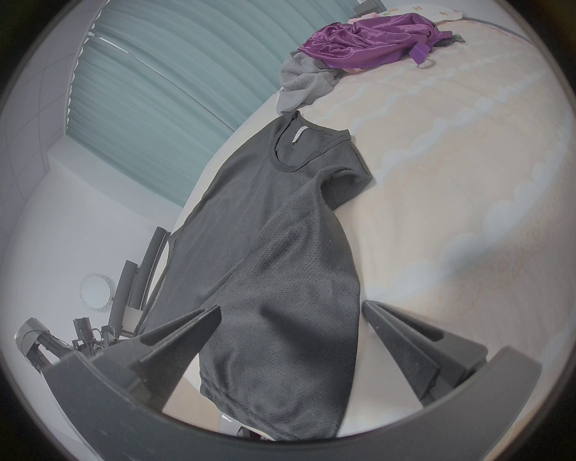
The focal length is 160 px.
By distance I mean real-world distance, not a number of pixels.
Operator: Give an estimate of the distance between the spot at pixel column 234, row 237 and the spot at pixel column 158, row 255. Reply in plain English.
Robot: About 232.5 cm.
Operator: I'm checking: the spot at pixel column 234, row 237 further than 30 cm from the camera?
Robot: nope
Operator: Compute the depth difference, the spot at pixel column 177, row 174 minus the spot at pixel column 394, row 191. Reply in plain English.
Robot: Looks like 164.2 cm.
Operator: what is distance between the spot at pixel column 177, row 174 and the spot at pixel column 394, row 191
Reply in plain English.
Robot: The distance is about 235.5 cm.
